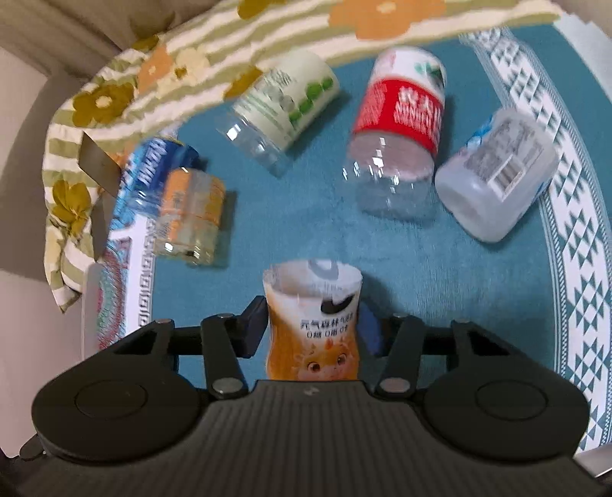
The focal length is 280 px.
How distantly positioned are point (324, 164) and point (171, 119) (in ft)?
2.222

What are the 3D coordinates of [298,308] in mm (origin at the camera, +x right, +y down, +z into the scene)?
(-5, 30, 115)

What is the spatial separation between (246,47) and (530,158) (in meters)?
0.788

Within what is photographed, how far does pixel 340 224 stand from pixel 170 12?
1.519m

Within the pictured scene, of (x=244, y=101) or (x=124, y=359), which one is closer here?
(x=124, y=359)

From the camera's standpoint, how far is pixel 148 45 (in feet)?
3.326

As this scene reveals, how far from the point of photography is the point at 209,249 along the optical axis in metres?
0.239

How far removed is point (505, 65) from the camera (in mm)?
192

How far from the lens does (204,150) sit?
12.35 inches

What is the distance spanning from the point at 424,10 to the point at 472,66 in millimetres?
441

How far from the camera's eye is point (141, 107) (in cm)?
82.1

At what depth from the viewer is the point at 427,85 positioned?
0.536 ft

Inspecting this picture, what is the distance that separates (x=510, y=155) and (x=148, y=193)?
0.302 metres

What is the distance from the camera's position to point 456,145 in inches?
7.83

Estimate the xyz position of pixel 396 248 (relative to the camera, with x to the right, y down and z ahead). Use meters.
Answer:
(0.062, 0.010, 0.199)

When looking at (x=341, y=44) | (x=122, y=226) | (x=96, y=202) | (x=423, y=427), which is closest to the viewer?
(x=423, y=427)

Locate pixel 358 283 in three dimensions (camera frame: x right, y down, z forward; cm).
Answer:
(2.2, 2.3, 12.9)

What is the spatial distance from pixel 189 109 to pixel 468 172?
2.462 ft

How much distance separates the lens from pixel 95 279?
1.052 feet

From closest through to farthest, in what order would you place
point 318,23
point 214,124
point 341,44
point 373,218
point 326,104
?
point 373,218, point 326,104, point 214,124, point 341,44, point 318,23

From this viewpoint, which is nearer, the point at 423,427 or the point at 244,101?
the point at 423,427

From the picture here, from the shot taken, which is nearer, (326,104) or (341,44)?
(326,104)

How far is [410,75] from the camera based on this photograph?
0.539ft
